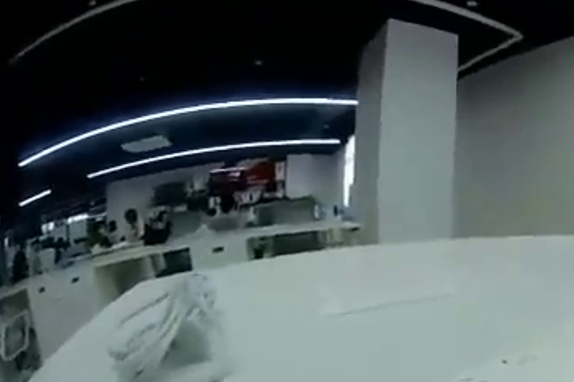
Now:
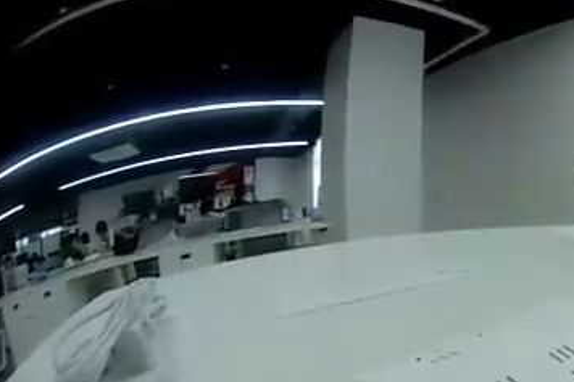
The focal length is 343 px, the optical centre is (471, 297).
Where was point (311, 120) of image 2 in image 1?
[345, 119]
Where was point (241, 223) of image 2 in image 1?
[272, 219]
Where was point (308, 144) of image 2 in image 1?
[341, 142]
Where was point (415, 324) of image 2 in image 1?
[451, 330]
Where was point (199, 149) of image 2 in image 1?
[230, 143]
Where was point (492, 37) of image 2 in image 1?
[525, 43]
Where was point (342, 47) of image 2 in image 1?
[377, 48]
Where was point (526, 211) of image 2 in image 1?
[555, 219]
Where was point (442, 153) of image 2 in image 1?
[474, 157]
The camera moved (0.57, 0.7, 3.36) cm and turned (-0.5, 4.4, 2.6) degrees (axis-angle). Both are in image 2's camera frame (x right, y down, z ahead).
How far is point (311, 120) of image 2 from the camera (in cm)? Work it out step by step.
In image 1: (345, 119)
Lens distortion: too large to triangulate
Depth ≈ 432.6 cm
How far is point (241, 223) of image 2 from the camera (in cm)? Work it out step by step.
In image 1: (272, 219)
Lens distortion: too large to triangulate
Depth ≈ 226.8 cm
